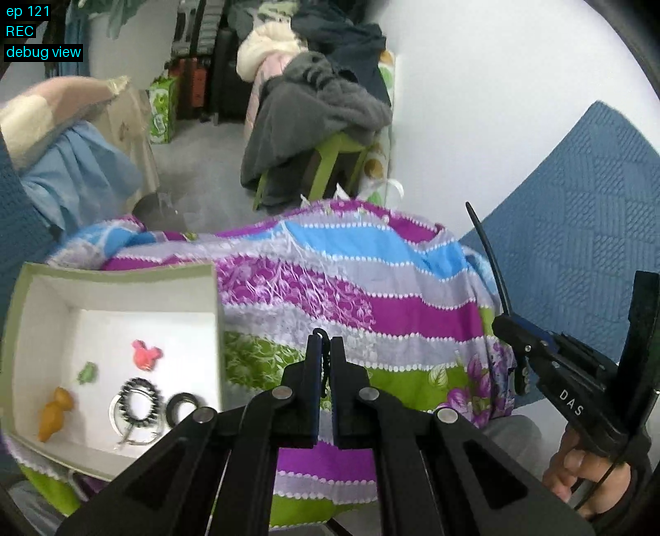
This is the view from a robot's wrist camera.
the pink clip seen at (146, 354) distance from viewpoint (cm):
21.8
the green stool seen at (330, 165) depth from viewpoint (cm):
65.7
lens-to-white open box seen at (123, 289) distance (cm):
18.3
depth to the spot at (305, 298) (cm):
32.1
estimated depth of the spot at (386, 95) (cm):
70.0
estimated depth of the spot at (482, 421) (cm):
29.0
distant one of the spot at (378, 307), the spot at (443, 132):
spot at (443, 132)
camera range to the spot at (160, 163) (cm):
94.6
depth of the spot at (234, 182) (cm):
100.7
